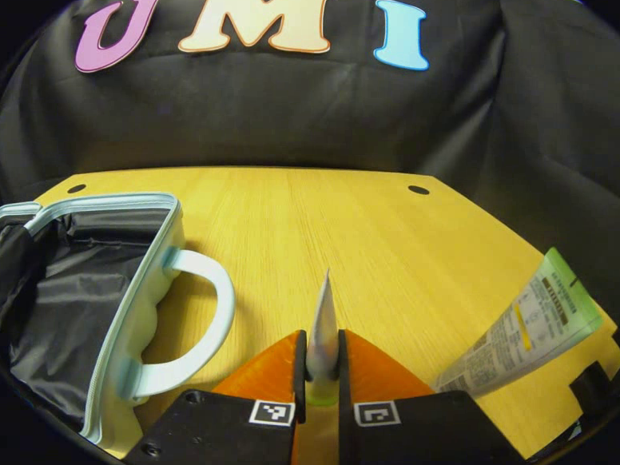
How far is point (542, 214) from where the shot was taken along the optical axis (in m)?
0.595

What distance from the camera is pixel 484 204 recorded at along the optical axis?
68.8 centimetres

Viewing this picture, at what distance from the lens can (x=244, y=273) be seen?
277mm

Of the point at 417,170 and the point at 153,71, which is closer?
the point at 153,71

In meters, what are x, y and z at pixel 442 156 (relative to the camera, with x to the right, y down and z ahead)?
(0.397, -0.262, 0.667)

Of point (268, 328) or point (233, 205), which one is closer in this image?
point (268, 328)

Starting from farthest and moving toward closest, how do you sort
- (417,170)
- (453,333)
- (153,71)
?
(417,170) → (153,71) → (453,333)

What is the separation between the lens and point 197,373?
0.161 metres

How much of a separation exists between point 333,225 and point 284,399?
33.3 centimetres

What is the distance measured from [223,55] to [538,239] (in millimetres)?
1158

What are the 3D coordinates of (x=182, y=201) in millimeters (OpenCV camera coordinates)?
(-232, -62, 421)

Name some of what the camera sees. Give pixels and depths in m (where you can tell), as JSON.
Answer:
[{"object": "open pale-blue suitcase", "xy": [138, 313], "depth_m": 0.143}, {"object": "small white tube", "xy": [323, 328]}, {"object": "wooden table", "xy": [335, 232], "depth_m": 0.374}, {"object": "larger green-and-white tube", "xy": [522, 328]}]

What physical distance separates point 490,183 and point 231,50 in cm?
84.1

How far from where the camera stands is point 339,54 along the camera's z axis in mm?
455

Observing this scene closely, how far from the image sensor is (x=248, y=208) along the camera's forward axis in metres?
0.421

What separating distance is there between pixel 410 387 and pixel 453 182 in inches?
32.46

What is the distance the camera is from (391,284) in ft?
0.926

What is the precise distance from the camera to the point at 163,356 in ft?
0.542
